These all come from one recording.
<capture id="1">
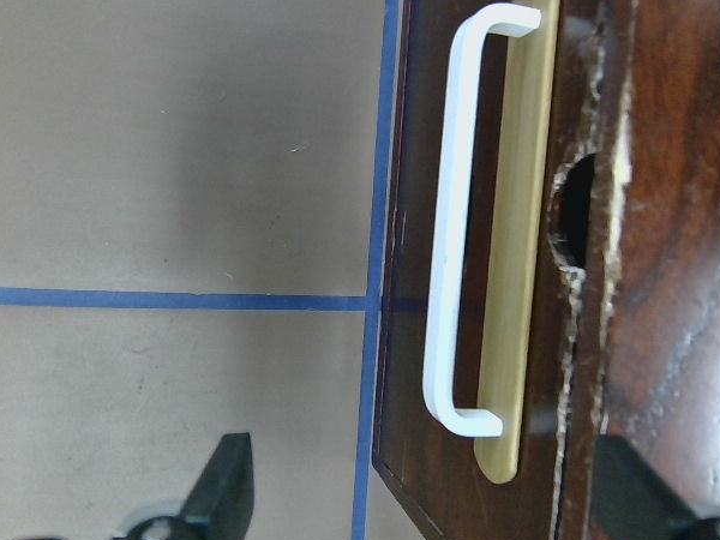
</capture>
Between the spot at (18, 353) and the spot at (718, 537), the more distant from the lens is the spot at (18, 353).
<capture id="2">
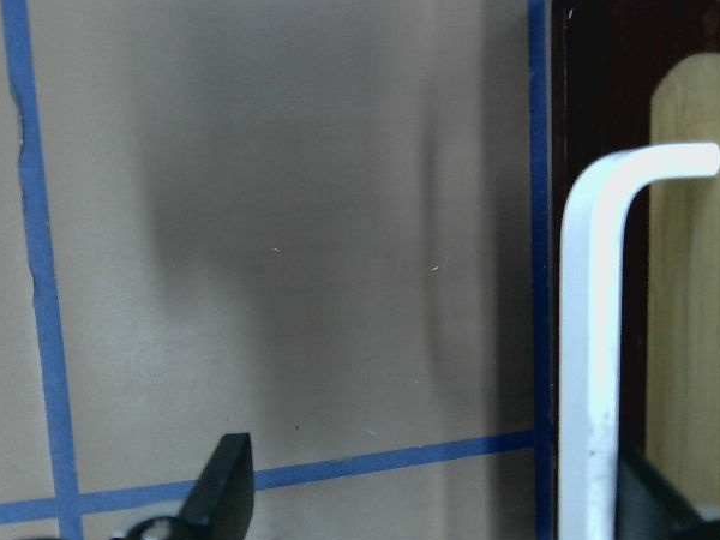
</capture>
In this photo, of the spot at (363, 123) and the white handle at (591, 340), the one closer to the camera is the white handle at (591, 340).
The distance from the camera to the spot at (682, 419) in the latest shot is 0.157 m.
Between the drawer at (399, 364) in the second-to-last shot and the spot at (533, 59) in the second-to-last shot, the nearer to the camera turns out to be the spot at (533, 59) in the second-to-last shot.
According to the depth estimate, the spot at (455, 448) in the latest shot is 0.301 m from the camera.
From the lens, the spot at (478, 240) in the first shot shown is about 0.248 m away.
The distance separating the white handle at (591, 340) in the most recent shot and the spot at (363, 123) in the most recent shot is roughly 0.171 m.
